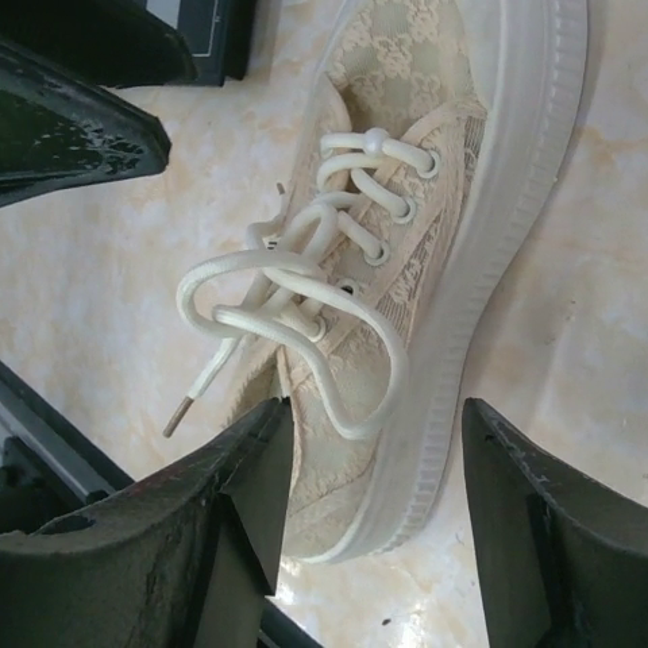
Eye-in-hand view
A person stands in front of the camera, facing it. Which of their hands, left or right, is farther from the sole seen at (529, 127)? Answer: right
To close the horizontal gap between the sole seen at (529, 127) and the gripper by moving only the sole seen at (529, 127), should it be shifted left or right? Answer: left
